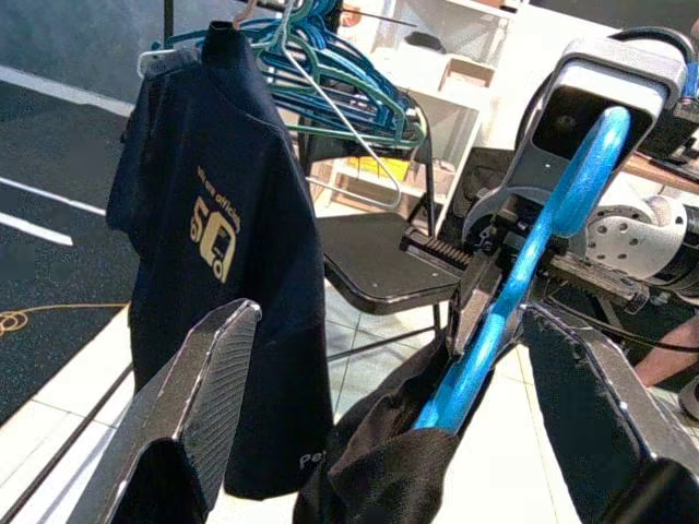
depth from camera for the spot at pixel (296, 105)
Approx. 574 mm

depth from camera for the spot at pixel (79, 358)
Approx. 1015 mm

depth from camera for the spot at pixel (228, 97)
Approx. 426 mm

